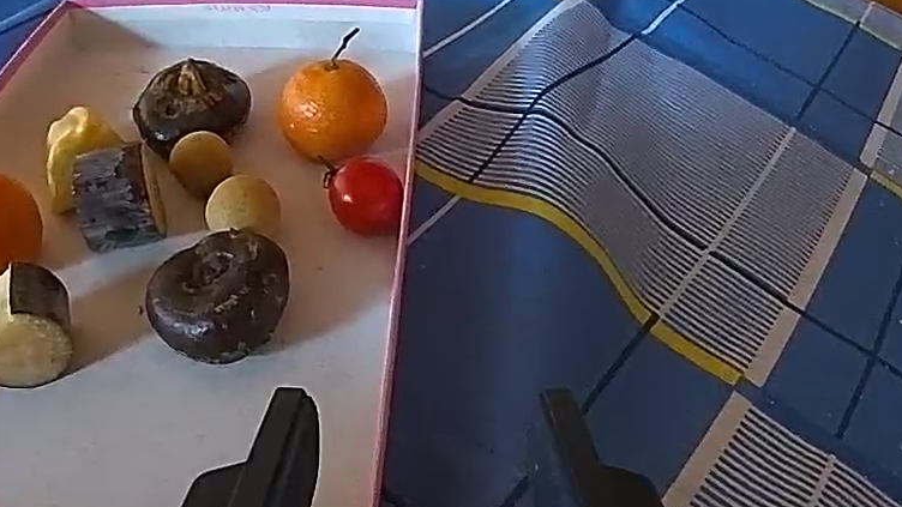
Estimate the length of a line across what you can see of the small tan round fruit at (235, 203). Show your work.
Physical size ≈ 2.6 cm
Opposite edges: (207, 200), (280, 209)
Size in pixels = √((280 − 207)² + (209 − 200)²) = 74 px
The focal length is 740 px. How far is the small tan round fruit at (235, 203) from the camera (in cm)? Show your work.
Distance from the camera = focal length × physical size ÷ size in pixels = 740 × 2.6 ÷ 74 = 26.0 cm
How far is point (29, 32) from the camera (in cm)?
34.1
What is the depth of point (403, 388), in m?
0.216
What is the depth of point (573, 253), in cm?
24.2
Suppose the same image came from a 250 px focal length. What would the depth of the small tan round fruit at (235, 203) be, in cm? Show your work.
Distance from the camera = focal length × physical size ÷ size in pixels = 250 × 2.6 ÷ 74 = 8.8 cm
